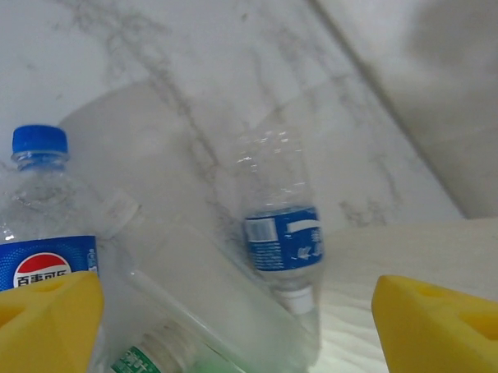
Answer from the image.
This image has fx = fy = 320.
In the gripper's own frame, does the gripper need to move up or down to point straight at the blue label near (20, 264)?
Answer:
For pointing at the blue label near (20, 264), the required vertical shift in the gripper's frame is down.
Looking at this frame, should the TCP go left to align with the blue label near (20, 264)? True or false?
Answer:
true
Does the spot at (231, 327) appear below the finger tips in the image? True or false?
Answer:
True.
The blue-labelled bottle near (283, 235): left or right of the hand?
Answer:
From what I can see, right.
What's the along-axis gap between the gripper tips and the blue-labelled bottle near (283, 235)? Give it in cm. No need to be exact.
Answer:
Looks like 14 centimeters.
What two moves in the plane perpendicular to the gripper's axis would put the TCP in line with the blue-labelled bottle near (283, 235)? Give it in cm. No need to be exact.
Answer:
Move the gripper 4 centimeters to the right and 8 centimeters down.
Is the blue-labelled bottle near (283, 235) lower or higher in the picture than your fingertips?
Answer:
In the picture, the blue-labelled bottle near (283, 235) appears higher than the fingertips.
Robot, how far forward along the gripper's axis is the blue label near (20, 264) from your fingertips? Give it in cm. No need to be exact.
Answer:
5 centimeters or so.
